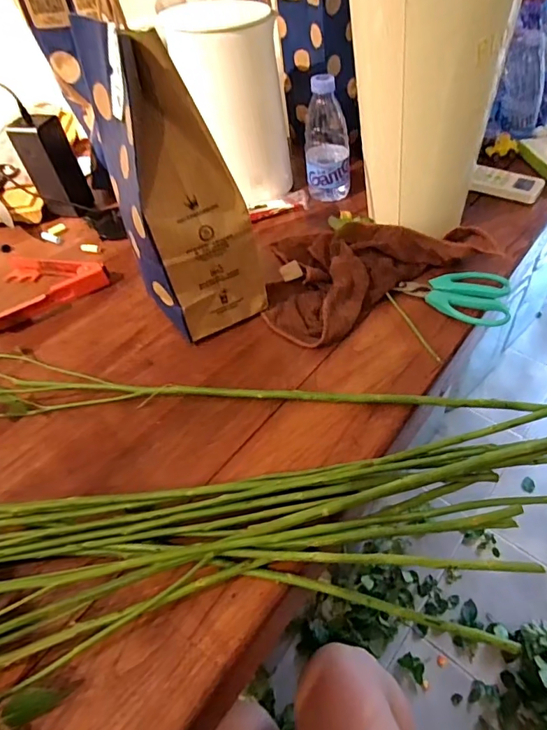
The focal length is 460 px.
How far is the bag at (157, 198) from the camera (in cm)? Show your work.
Edge pixels: (81, 16), (194, 343)
Actual size ≈ 33.9 cm
Size in the image = √((194 - 81)² + (343 - 16)²) = 346 px
Depth = focal length × actual size / size in the image = 460 × 33.9 / 346 = 45.1 cm
